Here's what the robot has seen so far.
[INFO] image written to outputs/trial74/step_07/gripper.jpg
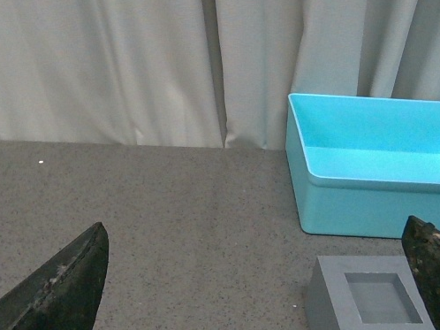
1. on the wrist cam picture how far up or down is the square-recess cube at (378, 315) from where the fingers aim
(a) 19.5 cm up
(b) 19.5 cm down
b
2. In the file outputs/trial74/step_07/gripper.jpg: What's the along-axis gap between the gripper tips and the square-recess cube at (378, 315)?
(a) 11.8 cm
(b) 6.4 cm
a
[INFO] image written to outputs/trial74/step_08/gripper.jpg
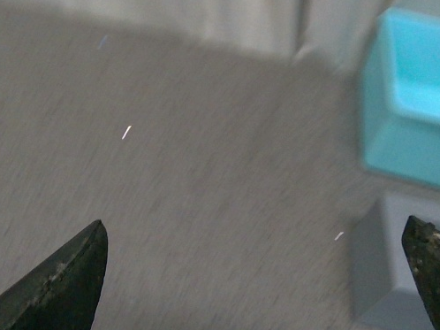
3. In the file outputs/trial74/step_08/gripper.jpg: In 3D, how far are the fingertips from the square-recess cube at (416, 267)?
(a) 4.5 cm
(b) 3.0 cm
a
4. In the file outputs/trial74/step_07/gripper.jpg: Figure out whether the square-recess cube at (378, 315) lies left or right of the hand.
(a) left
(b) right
b
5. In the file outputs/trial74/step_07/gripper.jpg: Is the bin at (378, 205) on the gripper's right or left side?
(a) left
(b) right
b
